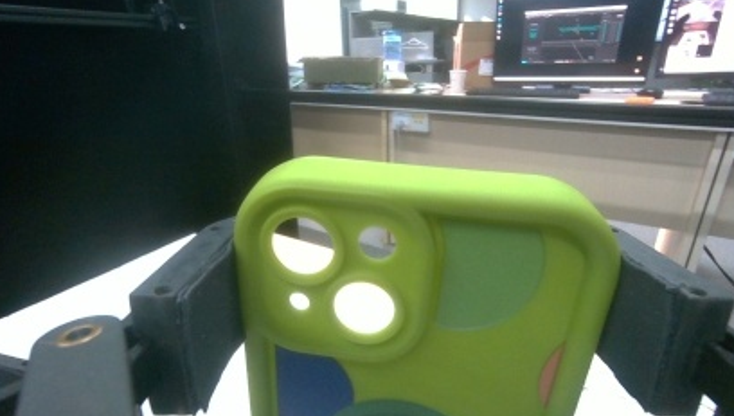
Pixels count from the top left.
Query: what is distance of the case seen at column 441, row 308 to the camera
Result: 72 mm
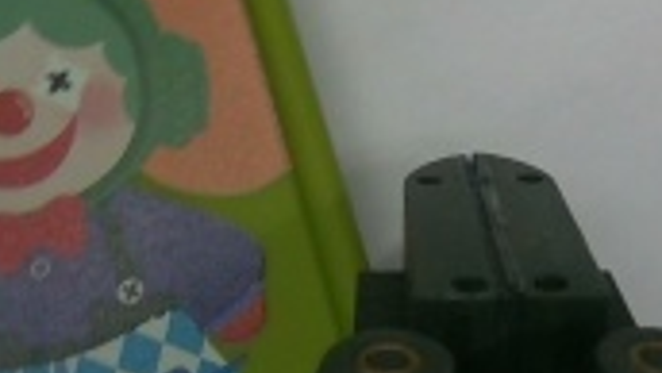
Query: what is distance of point column 44, row 136 to the camera
Result: 115 mm
